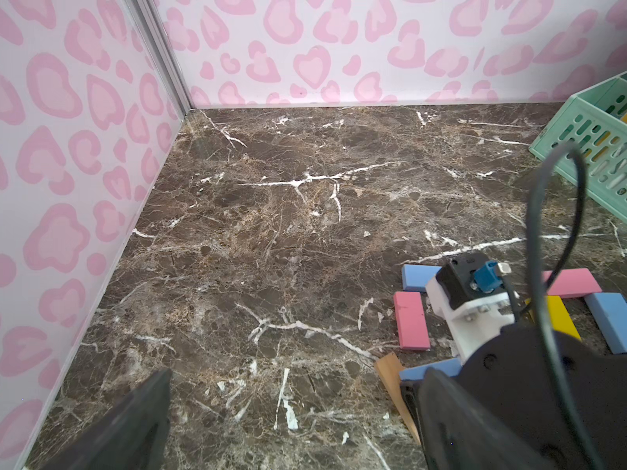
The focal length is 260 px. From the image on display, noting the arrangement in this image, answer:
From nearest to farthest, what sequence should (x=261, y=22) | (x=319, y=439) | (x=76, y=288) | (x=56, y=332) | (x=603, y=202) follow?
(x=319, y=439)
(x=56, y=332)
(x=76, y=288)
(x=603, y=202)
(x=261, y=22)

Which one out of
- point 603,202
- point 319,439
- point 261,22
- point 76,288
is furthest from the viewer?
point 261,22

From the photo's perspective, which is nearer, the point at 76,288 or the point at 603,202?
the point at 76,288

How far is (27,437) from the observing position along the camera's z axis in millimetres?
299

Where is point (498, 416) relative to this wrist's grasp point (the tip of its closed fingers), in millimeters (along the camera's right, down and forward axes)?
(73, 11, 4)

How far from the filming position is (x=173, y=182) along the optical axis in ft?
1.488

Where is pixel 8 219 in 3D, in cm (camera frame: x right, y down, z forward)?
(-35.0, -1.7, 27.5)

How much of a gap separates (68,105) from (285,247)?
351mm

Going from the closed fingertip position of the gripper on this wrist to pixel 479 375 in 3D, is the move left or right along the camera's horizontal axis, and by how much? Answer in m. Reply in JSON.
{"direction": "right", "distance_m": 0.076}

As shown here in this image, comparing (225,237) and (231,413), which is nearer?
(231,413)

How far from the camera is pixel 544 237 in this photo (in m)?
0.380

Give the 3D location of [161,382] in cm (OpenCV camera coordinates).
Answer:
(-5.0, 4.5, 8.2)

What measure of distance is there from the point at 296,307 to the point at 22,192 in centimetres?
35.4

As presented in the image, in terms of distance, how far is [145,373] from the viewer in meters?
0.300

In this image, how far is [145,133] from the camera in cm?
48.6

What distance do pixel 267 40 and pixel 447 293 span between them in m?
0.514

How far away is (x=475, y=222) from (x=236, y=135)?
0.437 meters

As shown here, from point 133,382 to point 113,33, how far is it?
496mm

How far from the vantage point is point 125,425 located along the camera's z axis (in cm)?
6.5

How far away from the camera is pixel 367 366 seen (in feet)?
0.989

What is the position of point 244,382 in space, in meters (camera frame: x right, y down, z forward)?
(-0.080, 0.157, 0.295)

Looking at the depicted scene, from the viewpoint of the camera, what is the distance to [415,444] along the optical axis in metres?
0.266

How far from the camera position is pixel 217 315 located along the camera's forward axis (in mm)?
333

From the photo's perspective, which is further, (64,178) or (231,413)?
(64,178)

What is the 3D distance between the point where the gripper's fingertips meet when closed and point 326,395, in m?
0.224

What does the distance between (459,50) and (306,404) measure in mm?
597

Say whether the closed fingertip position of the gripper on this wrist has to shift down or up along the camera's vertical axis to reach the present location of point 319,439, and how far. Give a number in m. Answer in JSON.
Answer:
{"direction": "down", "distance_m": 0.145}
